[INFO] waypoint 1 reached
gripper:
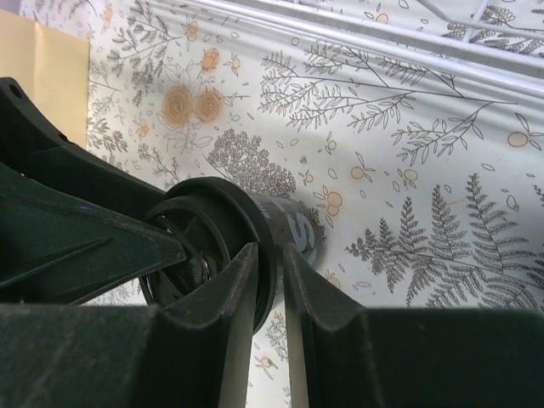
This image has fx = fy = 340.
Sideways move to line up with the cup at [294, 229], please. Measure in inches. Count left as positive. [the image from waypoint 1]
-0.6
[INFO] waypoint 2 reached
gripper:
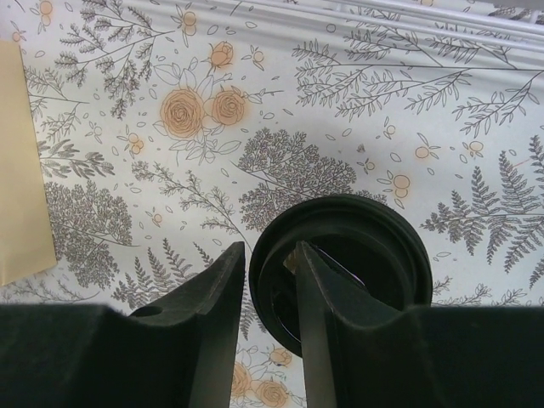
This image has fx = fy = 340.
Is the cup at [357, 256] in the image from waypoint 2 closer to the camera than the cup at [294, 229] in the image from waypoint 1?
yes
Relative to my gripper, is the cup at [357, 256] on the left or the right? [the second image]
right
